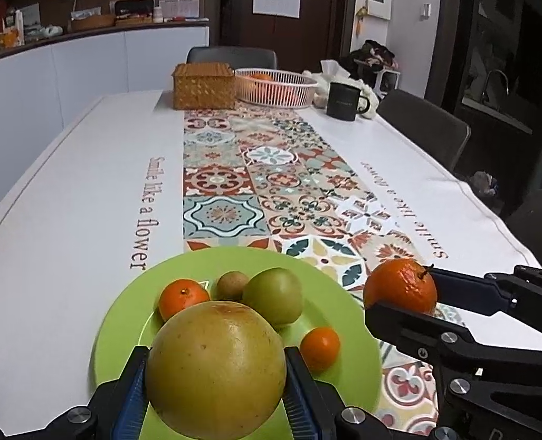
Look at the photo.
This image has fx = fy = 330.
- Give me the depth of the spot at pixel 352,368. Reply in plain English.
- Depth: 22.7 centimetres.
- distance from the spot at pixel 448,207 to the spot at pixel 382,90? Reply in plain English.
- Roughly 177.1 centimetres in a straight line.
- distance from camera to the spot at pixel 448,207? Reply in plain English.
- 52.9 centimetres or so.
